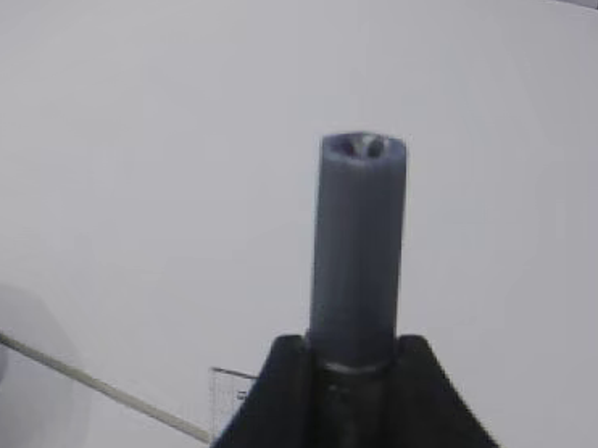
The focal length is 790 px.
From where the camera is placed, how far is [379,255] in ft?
0.337

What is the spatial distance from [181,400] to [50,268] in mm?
120

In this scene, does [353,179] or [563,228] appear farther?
[563,228]

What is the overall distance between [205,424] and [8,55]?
0.394 meters

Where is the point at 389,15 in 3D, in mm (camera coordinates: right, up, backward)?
(79, 184, -687)

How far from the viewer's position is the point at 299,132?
21.14 inches

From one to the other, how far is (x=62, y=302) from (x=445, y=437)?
13.84 inches

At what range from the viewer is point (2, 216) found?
0.467 meters

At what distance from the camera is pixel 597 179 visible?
49.3cm

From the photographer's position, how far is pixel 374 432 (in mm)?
110

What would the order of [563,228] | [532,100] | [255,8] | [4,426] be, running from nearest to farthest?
[4,426], [563,228], [532,100], [255,8]

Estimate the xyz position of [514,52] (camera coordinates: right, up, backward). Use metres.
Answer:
(0.176, 0.140, -0.633)

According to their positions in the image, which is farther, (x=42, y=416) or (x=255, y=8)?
(x=255, y=8)

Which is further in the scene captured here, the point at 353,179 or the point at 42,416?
the point at 42,416

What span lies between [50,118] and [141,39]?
130 mm

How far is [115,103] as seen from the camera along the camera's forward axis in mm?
568

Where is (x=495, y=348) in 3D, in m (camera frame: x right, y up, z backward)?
(0.096, -0.061, -0.382)

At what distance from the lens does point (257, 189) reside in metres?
0.488

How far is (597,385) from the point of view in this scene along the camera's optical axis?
1.193 feet

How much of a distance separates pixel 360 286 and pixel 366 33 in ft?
1.916

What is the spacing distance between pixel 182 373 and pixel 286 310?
0.202 ft

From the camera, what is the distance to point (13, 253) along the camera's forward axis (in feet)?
1.450

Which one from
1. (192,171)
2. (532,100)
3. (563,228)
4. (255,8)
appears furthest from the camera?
(255,8)
